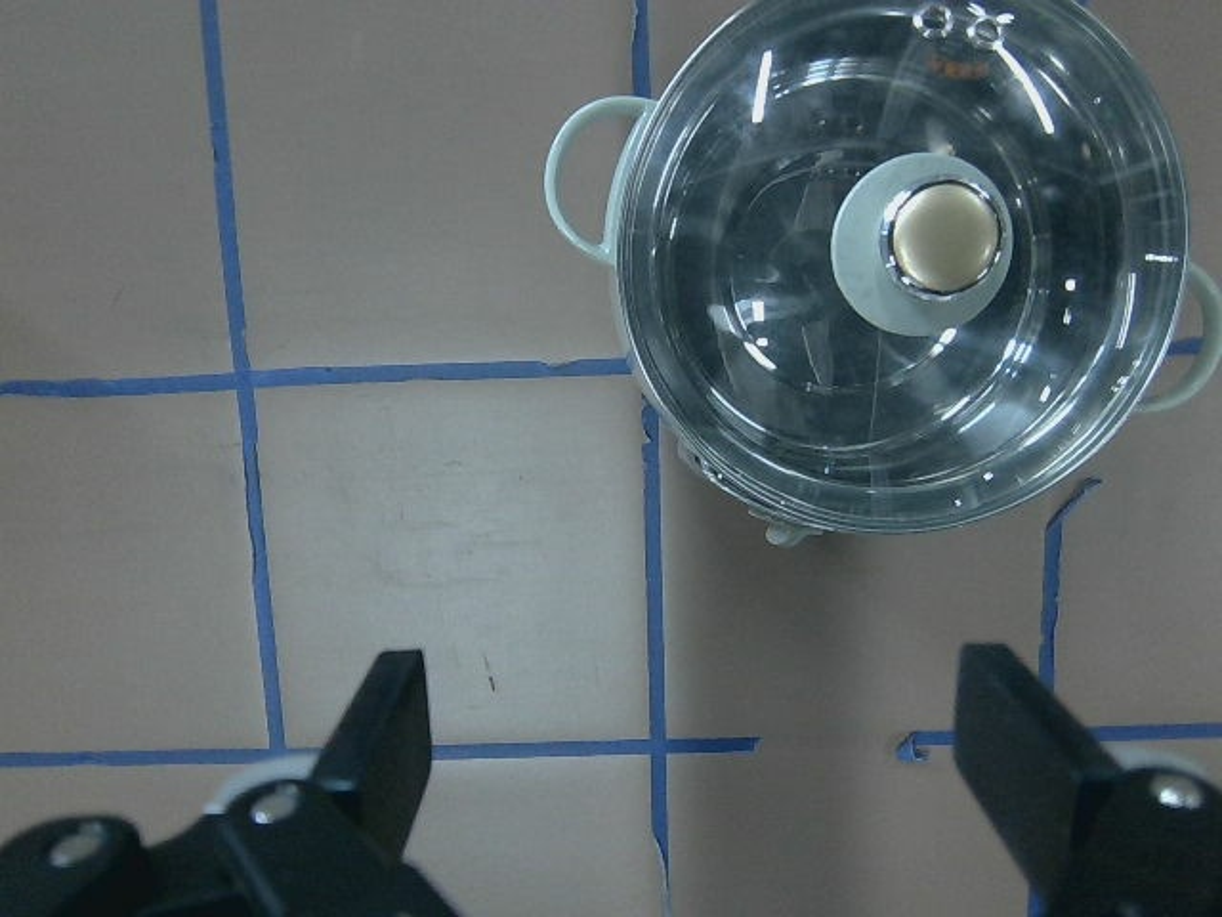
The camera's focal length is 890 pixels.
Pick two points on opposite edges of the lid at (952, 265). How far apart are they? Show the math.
True size: about 23.8 cm
Edge pixels: (619, 265), (1184, 265)
Apparent size = 1184 - 619 = 565 px
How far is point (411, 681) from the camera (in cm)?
13.4
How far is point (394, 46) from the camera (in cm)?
49.6
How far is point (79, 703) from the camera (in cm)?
56.0
